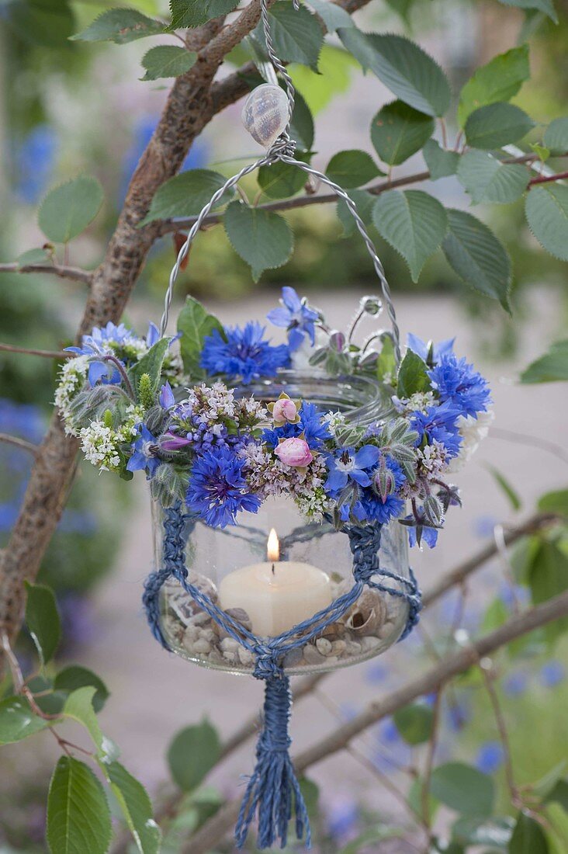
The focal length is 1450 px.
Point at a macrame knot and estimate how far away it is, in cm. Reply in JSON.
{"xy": [365, 551], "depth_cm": 63.9}
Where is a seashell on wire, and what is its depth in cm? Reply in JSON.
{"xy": [265, 113], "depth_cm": 62.6}
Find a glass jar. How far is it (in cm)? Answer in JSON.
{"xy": [286, 563], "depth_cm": 64.7}
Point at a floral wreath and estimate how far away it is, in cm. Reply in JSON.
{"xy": [281, 434], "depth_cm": 60.9}
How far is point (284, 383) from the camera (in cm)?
75.2
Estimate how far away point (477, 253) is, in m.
0.745
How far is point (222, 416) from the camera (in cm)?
60.9
